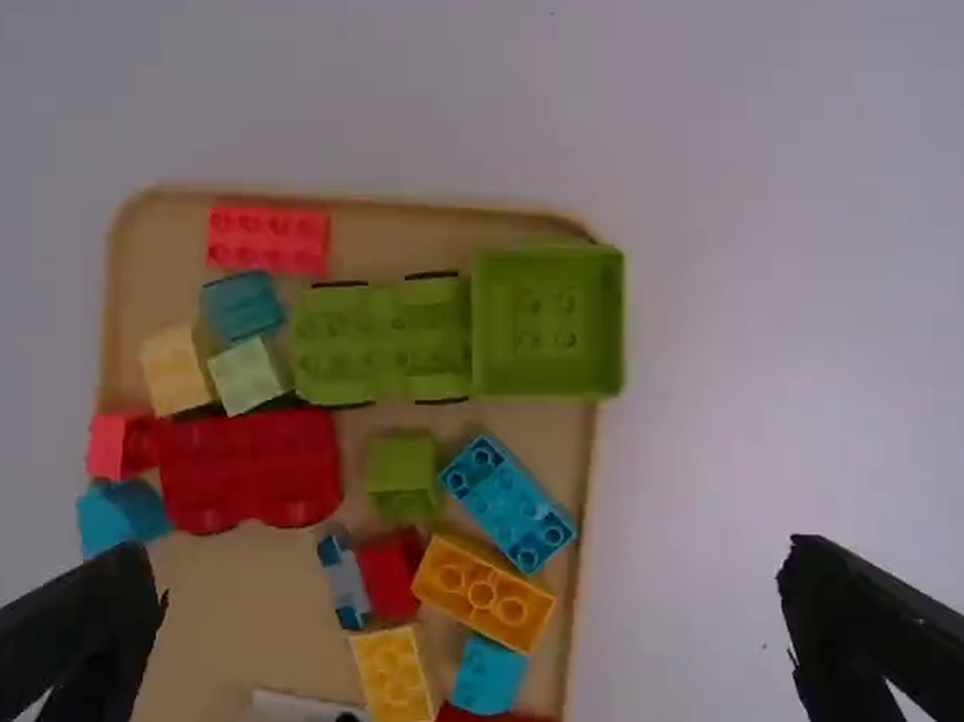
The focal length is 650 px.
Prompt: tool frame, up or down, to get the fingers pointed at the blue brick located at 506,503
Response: down

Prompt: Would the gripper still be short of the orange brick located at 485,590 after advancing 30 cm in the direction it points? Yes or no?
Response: no

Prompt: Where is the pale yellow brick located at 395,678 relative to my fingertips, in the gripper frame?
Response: 3.6 cm left, 21.3 cm down and 13.9 cm forward

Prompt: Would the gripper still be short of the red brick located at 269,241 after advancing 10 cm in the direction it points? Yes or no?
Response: yes

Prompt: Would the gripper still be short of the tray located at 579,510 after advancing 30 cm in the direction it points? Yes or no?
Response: no

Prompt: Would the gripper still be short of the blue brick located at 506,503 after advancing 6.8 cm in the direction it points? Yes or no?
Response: yes

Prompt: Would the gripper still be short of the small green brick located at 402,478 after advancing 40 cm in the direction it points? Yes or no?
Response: no

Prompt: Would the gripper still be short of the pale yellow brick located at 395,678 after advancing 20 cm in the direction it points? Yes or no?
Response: no

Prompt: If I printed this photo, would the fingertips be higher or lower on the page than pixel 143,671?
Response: higher

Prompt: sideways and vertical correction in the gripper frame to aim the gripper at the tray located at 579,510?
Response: 5.4 cm right and 14.2 cm down

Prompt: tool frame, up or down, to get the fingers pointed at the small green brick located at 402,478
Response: down

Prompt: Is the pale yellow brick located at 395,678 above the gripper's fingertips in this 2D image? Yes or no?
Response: no

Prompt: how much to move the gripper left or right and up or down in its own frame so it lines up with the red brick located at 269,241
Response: 10.2 cm left and 2.7 cm down

